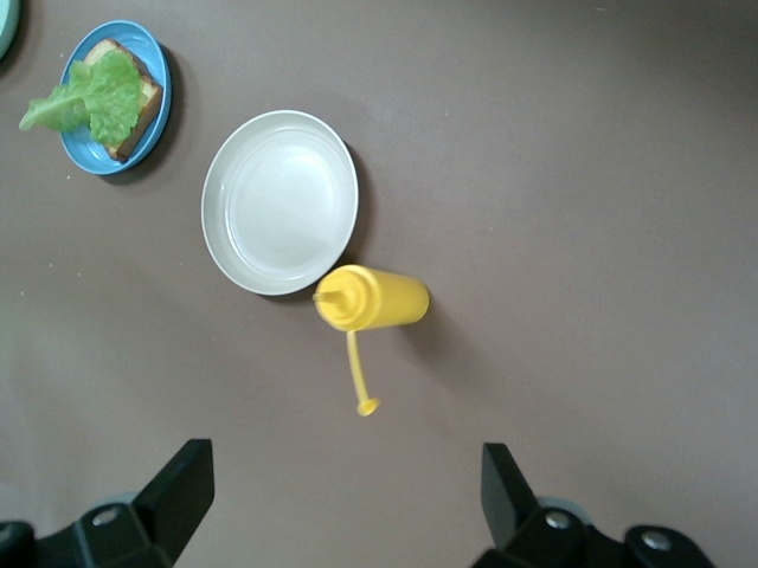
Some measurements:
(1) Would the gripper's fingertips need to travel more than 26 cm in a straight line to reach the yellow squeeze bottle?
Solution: nope
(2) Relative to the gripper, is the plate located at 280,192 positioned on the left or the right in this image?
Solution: left
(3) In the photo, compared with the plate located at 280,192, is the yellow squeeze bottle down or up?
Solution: down
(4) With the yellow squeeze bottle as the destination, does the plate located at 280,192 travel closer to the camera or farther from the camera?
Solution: closer
